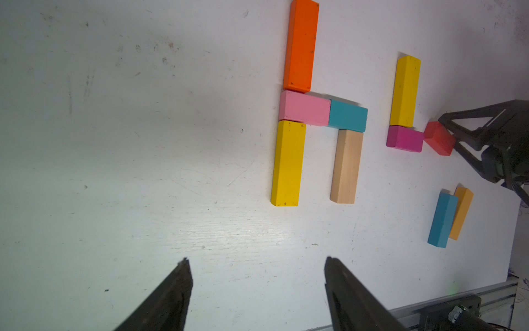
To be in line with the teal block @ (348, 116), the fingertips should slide 10.5 cm to the right.
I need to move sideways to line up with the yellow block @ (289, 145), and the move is 3.0 cm to the right.
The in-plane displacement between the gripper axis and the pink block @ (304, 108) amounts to 4.6 cm to the right and 4.6 cm up.
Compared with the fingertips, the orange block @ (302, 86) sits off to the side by 4.4 cm to the right.
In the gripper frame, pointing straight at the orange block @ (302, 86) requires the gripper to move up.
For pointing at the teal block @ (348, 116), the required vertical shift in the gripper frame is up.
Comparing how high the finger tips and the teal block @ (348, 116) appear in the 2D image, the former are lower.
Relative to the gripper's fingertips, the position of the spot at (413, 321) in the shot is lower.
